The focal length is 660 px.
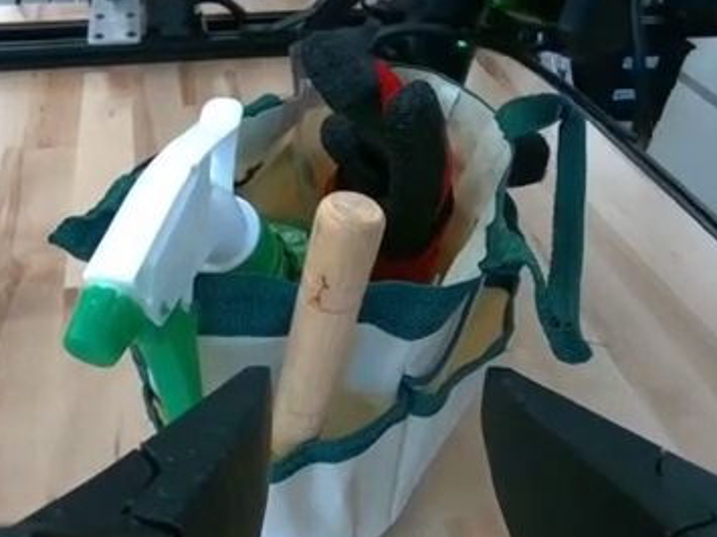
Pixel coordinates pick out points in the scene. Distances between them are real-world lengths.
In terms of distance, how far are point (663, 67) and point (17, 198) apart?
0.74m

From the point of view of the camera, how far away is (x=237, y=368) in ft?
0.67

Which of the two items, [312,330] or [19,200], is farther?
[19,200]

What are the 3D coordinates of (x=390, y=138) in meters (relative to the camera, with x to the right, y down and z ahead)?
(0.011, -0.048, 0.244)

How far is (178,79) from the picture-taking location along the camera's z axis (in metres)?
0.62

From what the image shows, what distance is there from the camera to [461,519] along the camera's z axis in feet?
0.99

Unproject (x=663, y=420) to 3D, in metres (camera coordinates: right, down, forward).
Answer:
(0.162, 0.082, 0.356)

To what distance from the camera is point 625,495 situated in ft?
0.22

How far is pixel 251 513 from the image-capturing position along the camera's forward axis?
0.285 ft

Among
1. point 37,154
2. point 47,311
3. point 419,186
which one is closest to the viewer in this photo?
point 419,186

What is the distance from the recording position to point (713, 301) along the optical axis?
0.43m

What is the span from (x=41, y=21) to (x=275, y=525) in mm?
624

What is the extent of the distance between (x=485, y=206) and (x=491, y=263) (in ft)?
0.13

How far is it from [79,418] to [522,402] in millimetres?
291

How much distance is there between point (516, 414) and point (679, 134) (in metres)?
2.71

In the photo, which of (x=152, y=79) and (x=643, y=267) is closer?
(x=643, y=267)

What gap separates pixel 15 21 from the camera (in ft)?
2.17

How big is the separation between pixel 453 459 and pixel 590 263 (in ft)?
0.64

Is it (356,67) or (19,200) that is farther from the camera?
(19,200)

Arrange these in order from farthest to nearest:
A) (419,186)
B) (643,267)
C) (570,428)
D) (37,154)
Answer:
(37,154)
(643,267)
(419,186)
(570,428)

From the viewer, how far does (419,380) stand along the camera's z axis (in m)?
0.22

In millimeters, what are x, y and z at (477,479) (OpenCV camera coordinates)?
(57, 102, 319)

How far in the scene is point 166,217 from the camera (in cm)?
16.4
